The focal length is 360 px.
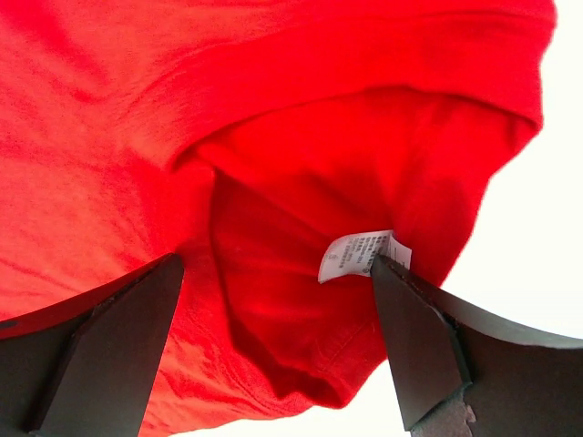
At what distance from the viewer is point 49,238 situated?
14.4cm

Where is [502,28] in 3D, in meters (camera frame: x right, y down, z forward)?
(0.058, -0.054, 0.097)

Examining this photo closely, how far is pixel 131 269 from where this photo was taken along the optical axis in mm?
148

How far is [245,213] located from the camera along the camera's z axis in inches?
5.24

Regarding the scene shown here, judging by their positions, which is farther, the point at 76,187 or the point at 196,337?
the point at 196,337

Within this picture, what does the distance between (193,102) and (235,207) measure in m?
0.04

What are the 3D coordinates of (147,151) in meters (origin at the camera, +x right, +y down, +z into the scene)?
(-0.049, -0.025, 0.121)

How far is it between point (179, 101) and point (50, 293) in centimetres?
10.9

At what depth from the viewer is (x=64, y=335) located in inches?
2.86

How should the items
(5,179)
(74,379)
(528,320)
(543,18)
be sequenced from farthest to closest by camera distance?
(528,320)
(5,179)
(543,18)
(74,379)

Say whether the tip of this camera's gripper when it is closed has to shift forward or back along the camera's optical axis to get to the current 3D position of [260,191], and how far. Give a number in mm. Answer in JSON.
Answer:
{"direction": "back", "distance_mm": 23}

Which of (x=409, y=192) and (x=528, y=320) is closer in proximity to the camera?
(x=409, y=192)

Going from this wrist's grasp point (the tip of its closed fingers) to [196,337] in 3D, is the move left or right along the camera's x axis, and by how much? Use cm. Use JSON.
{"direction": "left", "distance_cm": 3.6}

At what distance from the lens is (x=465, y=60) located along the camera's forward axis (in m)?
0.10

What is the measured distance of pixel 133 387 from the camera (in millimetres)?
105

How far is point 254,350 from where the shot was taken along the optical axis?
163mm

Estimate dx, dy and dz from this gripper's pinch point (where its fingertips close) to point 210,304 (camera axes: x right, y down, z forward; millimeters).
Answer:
(-28, 17, 0)

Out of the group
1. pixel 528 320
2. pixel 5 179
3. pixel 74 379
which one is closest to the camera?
pixel 74 379

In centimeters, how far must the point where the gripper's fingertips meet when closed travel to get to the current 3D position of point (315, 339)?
4.0

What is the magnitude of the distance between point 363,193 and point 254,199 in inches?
1.53

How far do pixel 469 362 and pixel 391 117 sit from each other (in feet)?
0.24

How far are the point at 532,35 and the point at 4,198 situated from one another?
7.35 inches

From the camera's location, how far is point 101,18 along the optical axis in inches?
4.07

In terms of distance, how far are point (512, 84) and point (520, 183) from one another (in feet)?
0.13

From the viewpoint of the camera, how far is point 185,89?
0.11m

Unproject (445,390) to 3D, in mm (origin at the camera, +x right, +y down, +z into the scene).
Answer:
(36, 38, 82)

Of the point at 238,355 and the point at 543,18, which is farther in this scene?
the point at 238,355
